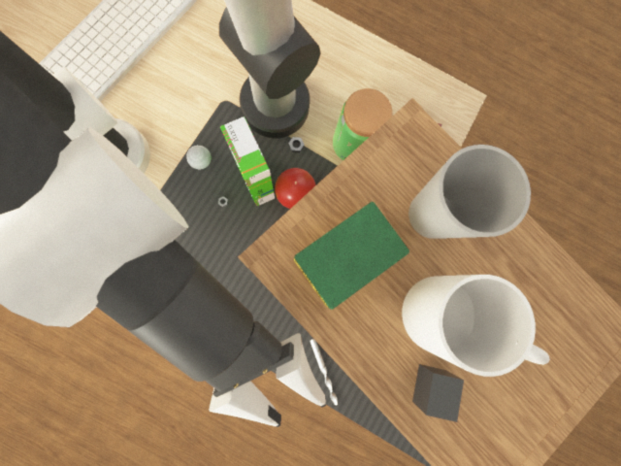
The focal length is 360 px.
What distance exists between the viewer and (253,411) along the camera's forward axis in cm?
35.2

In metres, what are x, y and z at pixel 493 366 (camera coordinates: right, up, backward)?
(0.141, -0.103, -0.280)

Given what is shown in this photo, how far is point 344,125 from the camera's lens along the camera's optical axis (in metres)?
0.58

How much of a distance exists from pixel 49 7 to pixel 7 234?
0.75m

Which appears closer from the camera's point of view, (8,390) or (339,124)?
(339,124)

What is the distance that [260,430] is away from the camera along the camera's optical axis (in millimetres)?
1357

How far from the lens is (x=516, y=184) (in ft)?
0.93

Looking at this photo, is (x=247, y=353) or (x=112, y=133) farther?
(x=112, y=133)

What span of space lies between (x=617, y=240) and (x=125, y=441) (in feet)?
6.92

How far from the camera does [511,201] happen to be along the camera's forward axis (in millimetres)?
289

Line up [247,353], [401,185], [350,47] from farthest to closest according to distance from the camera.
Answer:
[350,47], [401,185], [247,353]

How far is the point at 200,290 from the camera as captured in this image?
0.908 ft

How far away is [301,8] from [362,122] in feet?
1.15

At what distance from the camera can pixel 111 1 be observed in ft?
2.31

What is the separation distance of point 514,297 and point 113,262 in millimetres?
293

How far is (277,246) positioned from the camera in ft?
1.18

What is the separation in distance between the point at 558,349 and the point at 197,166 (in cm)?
58.8

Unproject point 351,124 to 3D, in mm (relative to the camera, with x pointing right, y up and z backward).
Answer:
(64, 168, -566)

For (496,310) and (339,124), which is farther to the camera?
(339,124)

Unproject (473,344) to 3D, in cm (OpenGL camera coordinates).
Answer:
(15.1, -10.3, -33.6)

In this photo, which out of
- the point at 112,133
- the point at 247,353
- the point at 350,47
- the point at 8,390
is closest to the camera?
the point at 247,353

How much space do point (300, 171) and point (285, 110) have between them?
119 mm

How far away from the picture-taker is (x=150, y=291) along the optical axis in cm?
25.3
